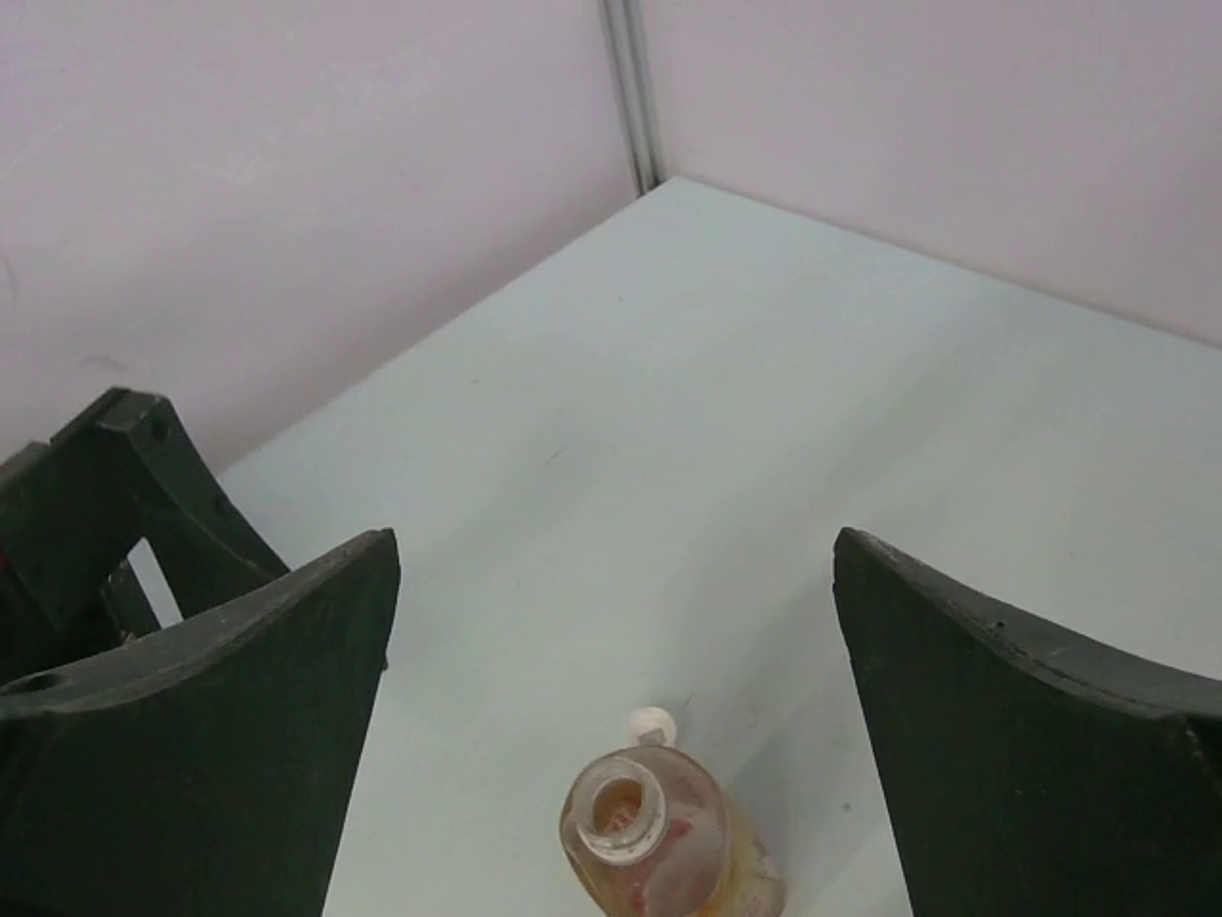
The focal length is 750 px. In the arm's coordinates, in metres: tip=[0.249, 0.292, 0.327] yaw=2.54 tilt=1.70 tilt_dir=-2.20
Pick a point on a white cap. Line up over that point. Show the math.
White cap: at (652, 726)
Spot straight below the gripper: (709, 830)
Error right in the picture: about -0.043 m
Error up in the picture: about 0.119 m
Picture right, in the arm's axes = (cos(yaw), sin(yaw)) = (cos(2.54), sin(2.54)) = (-0.824, 0.566)
Picture up, in the arm's axes = (-sin(yaw), cos(yaw)) = (-0.566, -0.824)
Move = error right * picture right + error up * picture up = -0.043 * (-0.824, 0.566) + 0.119 * (-0.566, -0.824) = (-0.032, -0.122) m
New position = tip + move = (0.249, 0.292) + (-0.032, -0.122) = (0.217, 0.170) m
Length of the move = sqrt((-0.032)^2 + (-0.122)^2) = 0.126 m
Lined up to begin with (within 0.02 m)? 0.126 >= 0.02, so no
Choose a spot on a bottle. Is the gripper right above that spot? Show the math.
Bottle: at (655, 839)
Spot straight below the gripper: (709, 830)
Error right in the picture: about -0.016 m
Error up in the picture: about -0.005 m
Picture right, in the arm's axes = (cos(yaw), sin(yaw)) = (cos(2.54), sin(2.54)) = (-0.824, 0.566)
Picture up, in the arm's axes = (-sin(yaw), cos(yaw)) = (-0.566, -0.824)
Move = error right * picture right + error up * picture up = -0.016 * (-0.824, 0.566) + (-0.005) * (-0.566, -0.824) = (0.016, -0.005) m
New position = tip + move = (0.249, 0.292) + (0.016, -0.005) = (0.265, 0.287) m
Length of the move = sqrt(0.016^2 + (-0.005)^2) = 0.017 m
Lined up (within 0.02 m)? 0.017 < 0.02, so yes
